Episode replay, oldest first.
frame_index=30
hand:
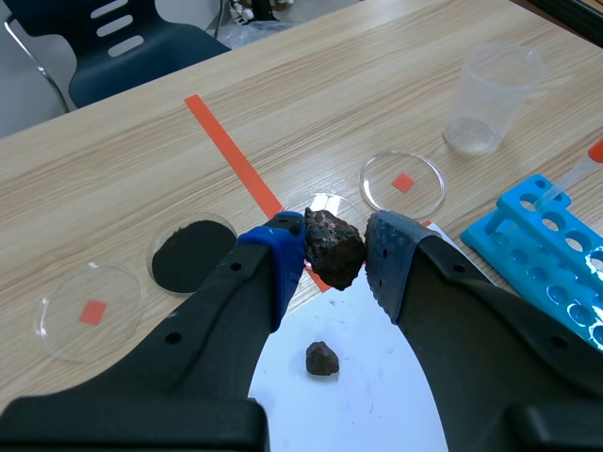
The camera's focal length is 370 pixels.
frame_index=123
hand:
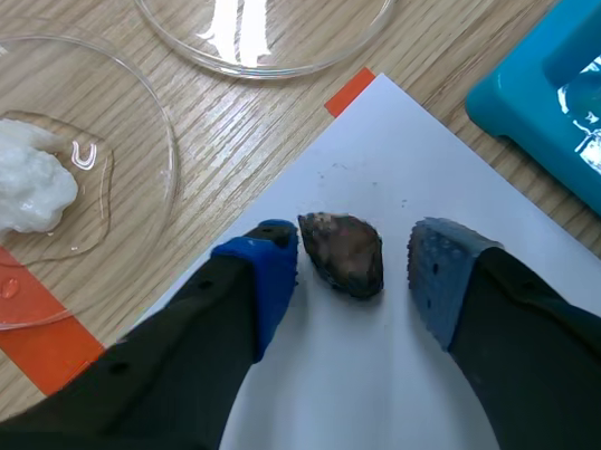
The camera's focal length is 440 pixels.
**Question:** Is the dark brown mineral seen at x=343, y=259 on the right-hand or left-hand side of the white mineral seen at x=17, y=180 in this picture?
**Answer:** Right.

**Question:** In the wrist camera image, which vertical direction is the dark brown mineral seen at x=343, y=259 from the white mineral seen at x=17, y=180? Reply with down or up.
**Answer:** Down.

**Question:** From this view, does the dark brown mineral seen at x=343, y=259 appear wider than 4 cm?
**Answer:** No.

